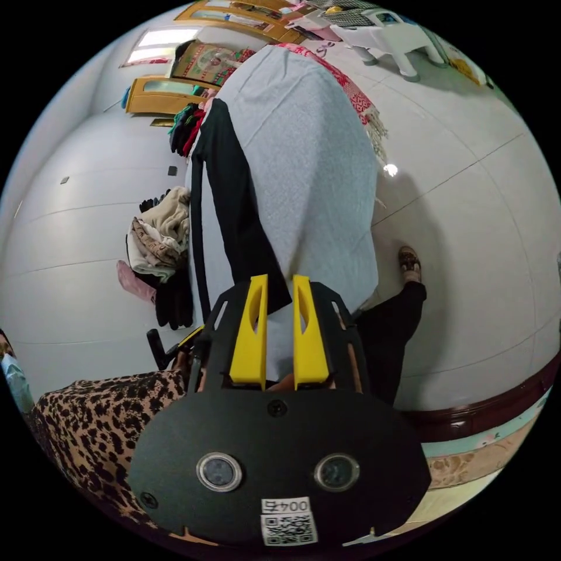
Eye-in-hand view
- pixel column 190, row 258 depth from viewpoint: 30.5 inches
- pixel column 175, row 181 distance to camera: 54.4 inches
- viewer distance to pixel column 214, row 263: 18.0 inches
